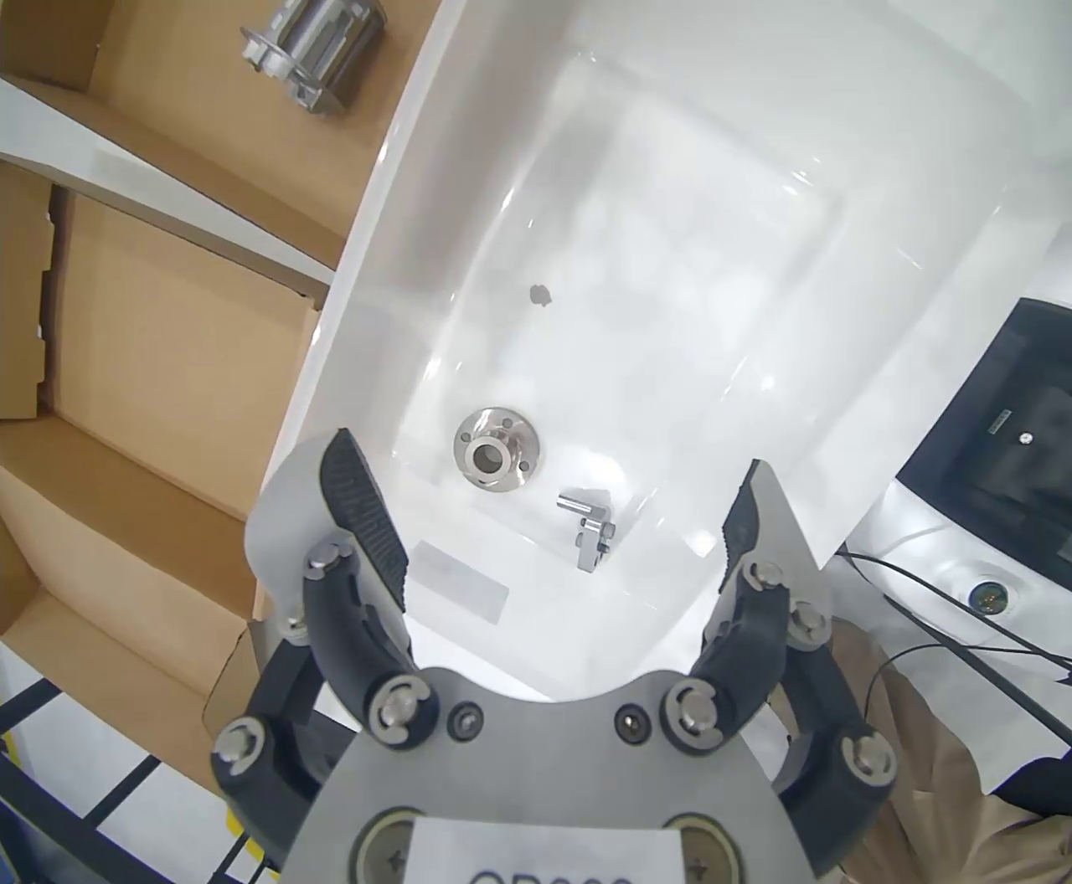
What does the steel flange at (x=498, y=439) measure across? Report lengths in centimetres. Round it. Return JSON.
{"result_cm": 6}
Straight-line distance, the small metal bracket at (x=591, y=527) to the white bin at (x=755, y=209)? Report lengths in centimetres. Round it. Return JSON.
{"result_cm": 20}
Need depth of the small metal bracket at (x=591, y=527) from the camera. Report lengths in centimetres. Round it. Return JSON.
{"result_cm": 25}
